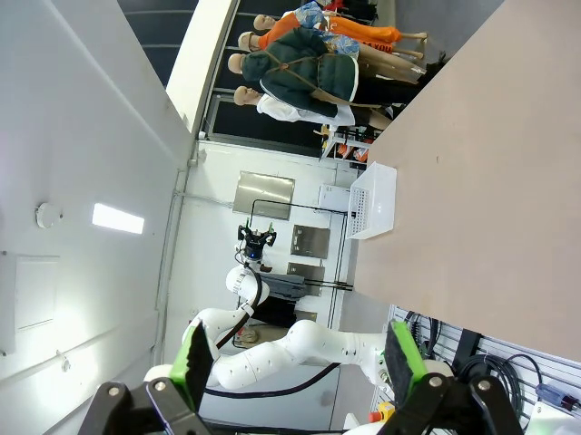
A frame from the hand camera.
Comparing the spot at [284, 69] with the basket @ [374, 202], the object at greater depth is the spot at [284, 69].
Depth comparison of the spot at [79, 412] and the spot at [359, 390]: the farther is the spot at [359, 390].
The direct distance between the basket @ [374, 202] and the spot at [79, 412] works out to two hundred fifty-nine centimetres.
The spot at [104, 112] and the spot at [102, 36] are fifty-seven centimetres apart.
